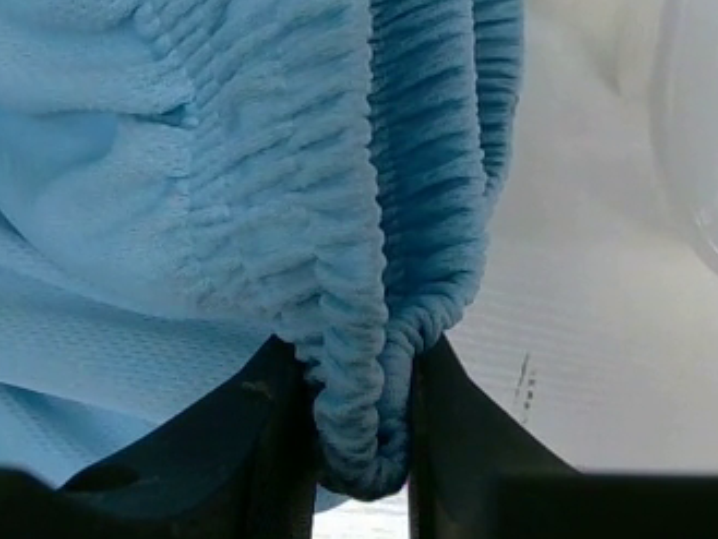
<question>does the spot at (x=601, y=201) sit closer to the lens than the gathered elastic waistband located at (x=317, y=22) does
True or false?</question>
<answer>false</answer>
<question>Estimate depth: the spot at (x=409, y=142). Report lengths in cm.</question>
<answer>13.5</answer>
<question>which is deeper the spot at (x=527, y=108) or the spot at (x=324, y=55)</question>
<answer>spot at (x=527, y=108)</answer>
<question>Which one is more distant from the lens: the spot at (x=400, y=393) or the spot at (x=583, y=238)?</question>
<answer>spot at (x=583, y=238)</answer>
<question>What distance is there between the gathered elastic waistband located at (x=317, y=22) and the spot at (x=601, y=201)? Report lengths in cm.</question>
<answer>15.6</answer>
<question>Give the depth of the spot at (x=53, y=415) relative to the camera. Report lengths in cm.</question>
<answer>21.8</answer>
